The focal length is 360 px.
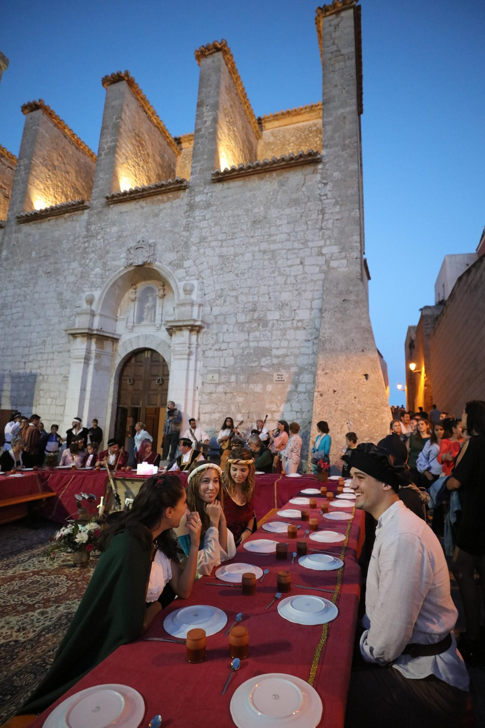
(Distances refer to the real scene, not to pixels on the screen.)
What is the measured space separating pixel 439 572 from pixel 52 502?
18.9ft

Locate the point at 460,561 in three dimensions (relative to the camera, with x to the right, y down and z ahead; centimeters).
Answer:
(167, 151, 274)

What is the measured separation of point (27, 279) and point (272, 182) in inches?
334

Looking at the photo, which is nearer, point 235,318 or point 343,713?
point 343,713

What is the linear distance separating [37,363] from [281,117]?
40.3ft

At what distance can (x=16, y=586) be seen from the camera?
139 inches

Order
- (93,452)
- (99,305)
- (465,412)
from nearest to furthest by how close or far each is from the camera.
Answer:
(465,412)
(93,452)
(99,305)

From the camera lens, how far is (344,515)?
3.12 metres

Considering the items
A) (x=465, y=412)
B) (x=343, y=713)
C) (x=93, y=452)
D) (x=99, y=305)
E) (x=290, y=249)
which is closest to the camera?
(x=343, y=713)

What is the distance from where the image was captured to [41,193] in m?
13.0

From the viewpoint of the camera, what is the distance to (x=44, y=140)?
12.9 meters

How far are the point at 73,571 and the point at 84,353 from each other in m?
7.37

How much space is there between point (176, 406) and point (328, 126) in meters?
8.08

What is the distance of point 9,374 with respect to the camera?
37.2ft

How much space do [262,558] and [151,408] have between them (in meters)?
8.56

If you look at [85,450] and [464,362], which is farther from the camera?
[464,362]

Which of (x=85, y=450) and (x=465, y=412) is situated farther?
(x=85, y=450)

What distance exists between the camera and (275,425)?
8.25 m

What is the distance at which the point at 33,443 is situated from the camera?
7.69 meters

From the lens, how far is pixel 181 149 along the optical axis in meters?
14.8

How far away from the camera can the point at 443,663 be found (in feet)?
4.57

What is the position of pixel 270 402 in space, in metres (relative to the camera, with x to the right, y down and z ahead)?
(0.67, 0.92, 8.44)

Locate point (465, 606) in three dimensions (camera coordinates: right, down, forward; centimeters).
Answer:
(165, 180, 265)
